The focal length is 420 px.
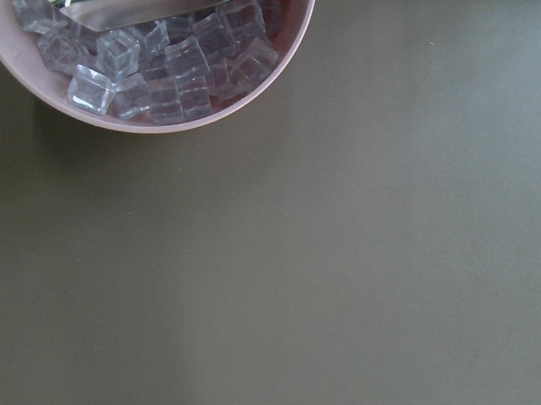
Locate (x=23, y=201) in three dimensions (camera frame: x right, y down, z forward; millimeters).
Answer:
(-190, -1, 318)

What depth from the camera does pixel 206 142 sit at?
332mm

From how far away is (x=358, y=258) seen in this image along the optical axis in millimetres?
343

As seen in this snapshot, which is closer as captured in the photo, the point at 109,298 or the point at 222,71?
the point at 222,71

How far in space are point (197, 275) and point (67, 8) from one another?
0.667 ft

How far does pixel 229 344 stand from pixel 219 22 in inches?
9.39

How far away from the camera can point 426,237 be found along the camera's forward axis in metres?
0.349

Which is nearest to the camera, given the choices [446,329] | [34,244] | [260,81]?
[260,81]

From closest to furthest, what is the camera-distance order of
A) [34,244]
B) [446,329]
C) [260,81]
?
[260,81] < [34,244] < [446,329]

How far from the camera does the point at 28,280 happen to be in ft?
1.041

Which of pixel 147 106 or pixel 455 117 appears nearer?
pixel 147 106

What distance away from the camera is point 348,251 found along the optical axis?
34.3cm

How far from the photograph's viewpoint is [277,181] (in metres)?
0.337

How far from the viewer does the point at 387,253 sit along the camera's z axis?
34.6 centimetres

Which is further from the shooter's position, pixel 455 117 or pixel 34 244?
pixel 455 117

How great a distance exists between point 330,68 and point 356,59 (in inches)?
0.89

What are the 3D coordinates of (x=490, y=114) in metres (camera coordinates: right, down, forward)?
(0.186, -0.074, 0.356)

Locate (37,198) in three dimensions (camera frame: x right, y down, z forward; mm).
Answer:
(-180, -3, 319)

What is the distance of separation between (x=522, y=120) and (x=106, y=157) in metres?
0.347

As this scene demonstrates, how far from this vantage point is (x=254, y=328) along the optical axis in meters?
0.334

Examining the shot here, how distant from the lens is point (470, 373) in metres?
0.352

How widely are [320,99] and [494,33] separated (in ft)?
0.531

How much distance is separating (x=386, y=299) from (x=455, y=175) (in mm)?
119
